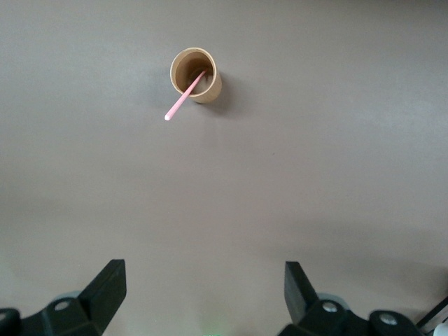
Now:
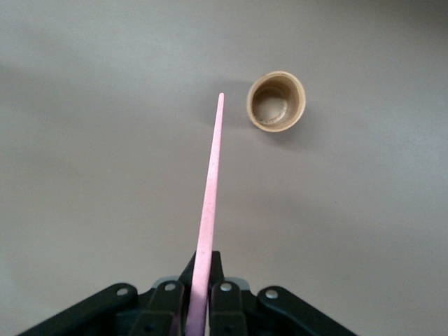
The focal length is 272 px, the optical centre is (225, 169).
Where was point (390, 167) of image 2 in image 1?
[318, 119]
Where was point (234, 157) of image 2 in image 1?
[184, 132]
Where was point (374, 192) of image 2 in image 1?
[309, 143]
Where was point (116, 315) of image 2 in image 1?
on the gripper
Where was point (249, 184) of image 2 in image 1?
[201, 153]
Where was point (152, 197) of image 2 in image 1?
[124, 178]
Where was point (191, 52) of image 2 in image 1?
[135, 51]
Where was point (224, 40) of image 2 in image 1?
[160, 37]
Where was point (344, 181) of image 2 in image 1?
[281, 138]
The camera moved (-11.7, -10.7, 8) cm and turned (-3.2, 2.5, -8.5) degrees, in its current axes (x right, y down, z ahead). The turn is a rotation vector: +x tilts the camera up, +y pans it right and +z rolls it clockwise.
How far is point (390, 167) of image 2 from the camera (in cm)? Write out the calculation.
Same point in image 1: (318, 119)
Lens distortion: small
Without the rotation = (318, 119) rotated by (3.2, -2.5, 8.5) degrees = (313, 117)
Shift in x = 313 - 390 = -77 px
Pixels from centre = 313 - 225 = 88 px
Depth = (focal length · move right - pixels from centre · move ahead) / shift = (272 · (-11.7) - 88 · 8) / (-77) = (-3182.4 - 704) / (-77) = -3886.4 / (-77) = 50.5 cm
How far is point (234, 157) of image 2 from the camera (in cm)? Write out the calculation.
Same point in image 1: (184, 132)
Lens distortion: small
Without the rotation = (184, 132) rotated by (3.2, -2.5, 8.5) degrees = (179, 109)
Shift in x = 179 - 234 = -55 px
Pixels from centre = 179 - 225 = -46 px
Depth = (focal length · move right - pixels from centre · move ahead) / shift = (272 · (-11.7) - (-46) · 8) / (-55) = (-3182.4 - (-368)) / (-55) = -2814.4 / (-55) = 51.2 cm
